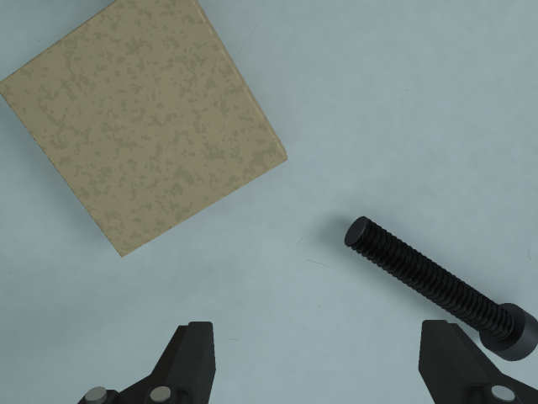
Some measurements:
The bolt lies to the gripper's right.
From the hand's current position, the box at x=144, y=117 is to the left.
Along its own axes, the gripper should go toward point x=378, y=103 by 0.031 m to the right and 0.072 m up.
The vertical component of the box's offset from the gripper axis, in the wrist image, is 0.067 m up.
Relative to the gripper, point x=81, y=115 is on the left.
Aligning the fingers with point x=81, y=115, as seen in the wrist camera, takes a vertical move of 0.068 m up.
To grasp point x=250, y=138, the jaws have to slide left.
